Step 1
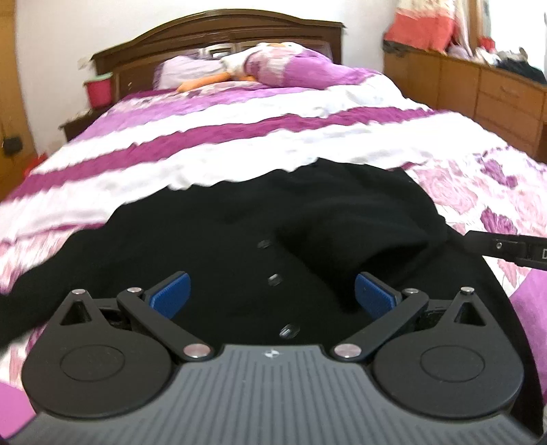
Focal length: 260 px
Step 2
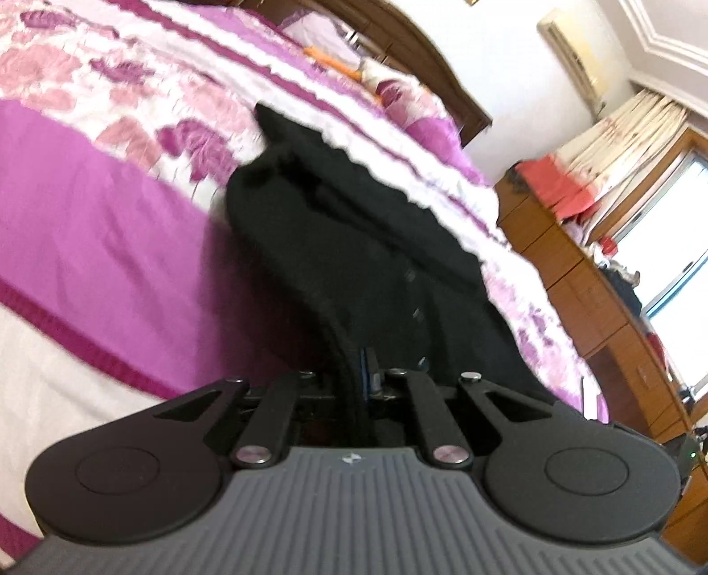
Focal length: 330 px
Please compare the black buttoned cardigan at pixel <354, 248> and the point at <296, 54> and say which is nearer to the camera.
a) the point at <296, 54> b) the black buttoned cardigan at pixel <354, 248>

b

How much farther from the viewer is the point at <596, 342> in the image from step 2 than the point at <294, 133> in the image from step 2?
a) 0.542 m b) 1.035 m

b

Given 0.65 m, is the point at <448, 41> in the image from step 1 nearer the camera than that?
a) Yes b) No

b

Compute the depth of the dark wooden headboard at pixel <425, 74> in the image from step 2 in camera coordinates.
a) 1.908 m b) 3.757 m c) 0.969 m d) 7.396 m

a

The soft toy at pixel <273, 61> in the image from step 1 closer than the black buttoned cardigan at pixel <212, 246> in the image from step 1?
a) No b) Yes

a

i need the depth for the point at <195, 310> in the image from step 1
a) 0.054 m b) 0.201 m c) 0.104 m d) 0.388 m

b

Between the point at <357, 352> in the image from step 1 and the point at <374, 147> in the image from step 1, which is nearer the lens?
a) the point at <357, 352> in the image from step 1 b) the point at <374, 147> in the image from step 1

a

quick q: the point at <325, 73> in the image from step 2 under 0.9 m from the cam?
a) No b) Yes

a

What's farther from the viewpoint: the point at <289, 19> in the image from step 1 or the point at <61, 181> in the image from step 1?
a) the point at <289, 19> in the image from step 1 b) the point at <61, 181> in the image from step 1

a

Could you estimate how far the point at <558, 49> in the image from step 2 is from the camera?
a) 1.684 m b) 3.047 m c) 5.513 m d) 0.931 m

a

